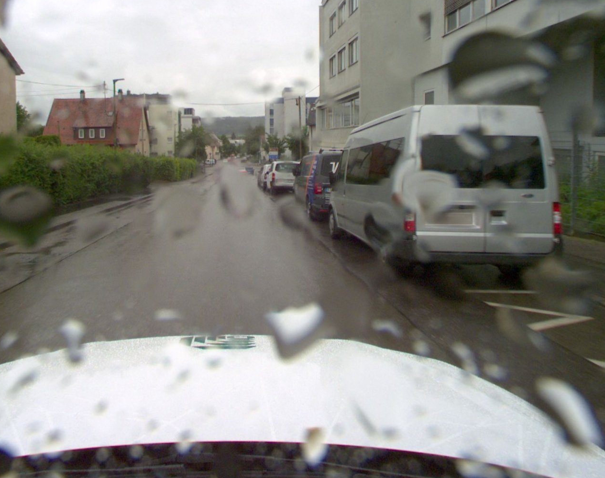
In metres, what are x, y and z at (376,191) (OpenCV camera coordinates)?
(0.93, -0.66, 6.58)

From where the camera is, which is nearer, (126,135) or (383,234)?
(383,234)

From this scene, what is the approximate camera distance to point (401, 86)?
27525 millimetres

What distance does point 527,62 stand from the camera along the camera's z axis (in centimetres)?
2253

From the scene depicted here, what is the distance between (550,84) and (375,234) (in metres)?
18.6

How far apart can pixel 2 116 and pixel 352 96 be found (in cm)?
2178

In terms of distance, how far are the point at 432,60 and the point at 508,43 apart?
6656 millimetres

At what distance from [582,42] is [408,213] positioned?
17346mm

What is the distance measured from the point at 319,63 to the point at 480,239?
3678 centimetres

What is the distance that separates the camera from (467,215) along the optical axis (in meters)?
6.23

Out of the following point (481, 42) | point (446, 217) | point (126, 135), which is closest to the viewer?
point (446, 217)

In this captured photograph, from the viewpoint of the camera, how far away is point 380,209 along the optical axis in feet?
22.6

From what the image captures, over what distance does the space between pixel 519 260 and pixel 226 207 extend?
494 inches

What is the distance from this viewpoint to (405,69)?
27.3 meters

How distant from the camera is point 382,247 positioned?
275 inches

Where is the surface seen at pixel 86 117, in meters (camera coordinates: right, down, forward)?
(-23.69, -12.82, 46.01)

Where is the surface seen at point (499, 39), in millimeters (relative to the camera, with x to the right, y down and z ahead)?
(7160, -7425, 18124)

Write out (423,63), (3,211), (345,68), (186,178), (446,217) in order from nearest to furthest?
(446,217) < (3,211) < (423,63) < (345,68) < (186,178)

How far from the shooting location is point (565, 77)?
20613 mm

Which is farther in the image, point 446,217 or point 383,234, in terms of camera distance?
point 383,234

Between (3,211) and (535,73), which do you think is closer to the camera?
(3,211)

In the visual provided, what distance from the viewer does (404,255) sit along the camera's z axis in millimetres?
6265

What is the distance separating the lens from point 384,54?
27237mm
